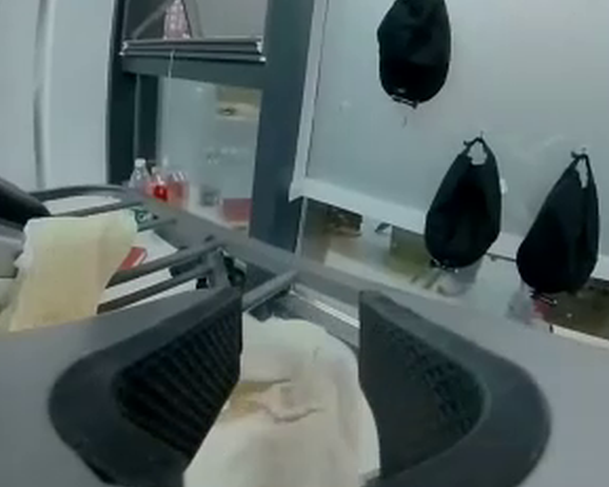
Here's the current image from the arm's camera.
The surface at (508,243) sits 60 centimetres from the camera.
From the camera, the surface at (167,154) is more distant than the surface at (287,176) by 60 centimetres.
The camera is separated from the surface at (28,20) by 85 centimetres.
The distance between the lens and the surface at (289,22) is 59 centimetres.
